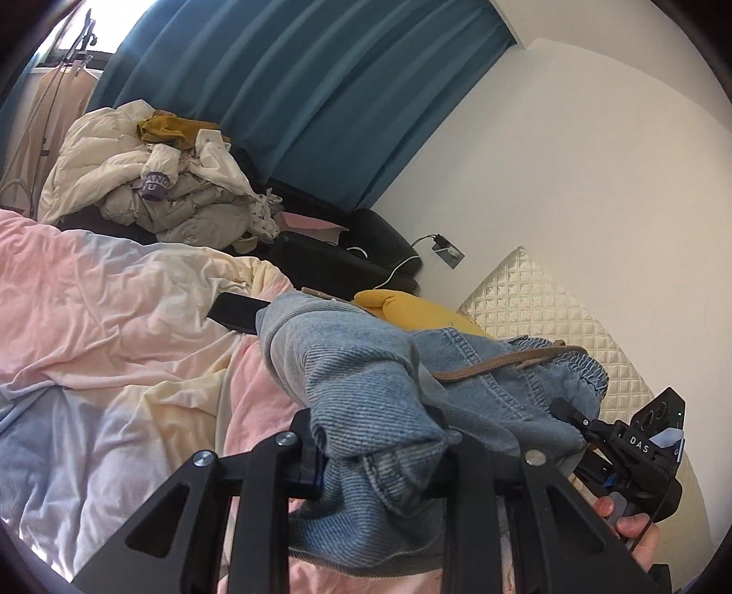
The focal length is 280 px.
Question: Is the separation between the denim jeans at pixel <366, 402> and the camera under 3cm? Answer yes or no.
Answer: no

Question: What's the range from the camera to point <325, 441>? (in cm) Roughly is fine.
Answer: 8cm

Question: Does point <163, 412> appear closer to the camera than point <454, 246> in this picture? Answer yes or no.
Answer: yes

Question: From the viewpoint of this shot, is point <596, 265> under 30cm away? Answer yes or no.
Answer: no

Question: Which is nearest the camera out of point <234, 218> and point <137, 221>?
Answer: point <137, 221>

Question: Depth reading at point <281, 194>? (in cm) Roughly is fine.
Answer: 134cm

